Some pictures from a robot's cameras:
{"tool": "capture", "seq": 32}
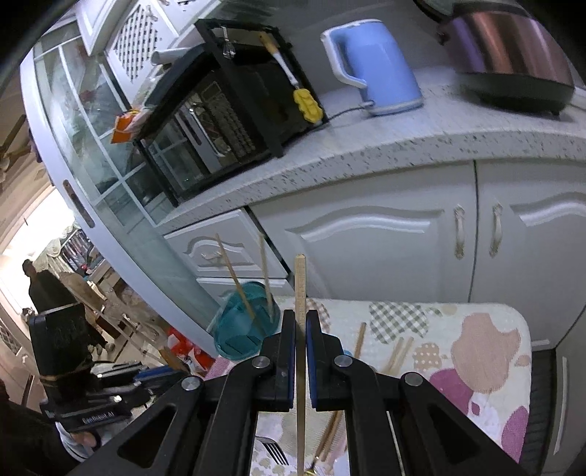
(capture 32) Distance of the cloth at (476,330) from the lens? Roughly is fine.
About 25cm from the camera.
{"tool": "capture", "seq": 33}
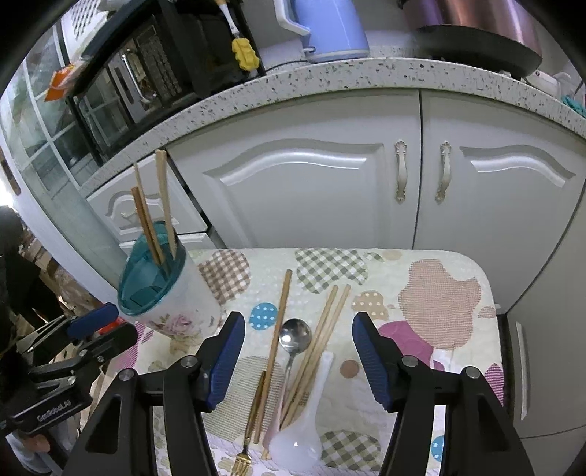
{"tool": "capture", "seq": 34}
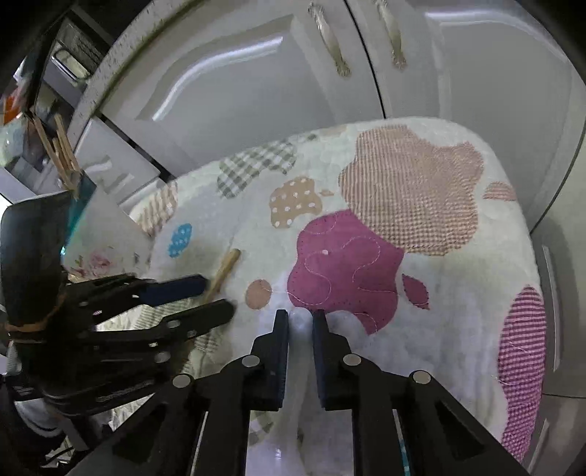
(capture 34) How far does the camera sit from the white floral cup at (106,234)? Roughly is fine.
Around 19cm.
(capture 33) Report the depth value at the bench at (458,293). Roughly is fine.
About 24cm.
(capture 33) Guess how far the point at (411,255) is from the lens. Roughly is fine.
I'd say 29cm.
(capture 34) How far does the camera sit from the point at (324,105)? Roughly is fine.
Somewhere near 26cm.
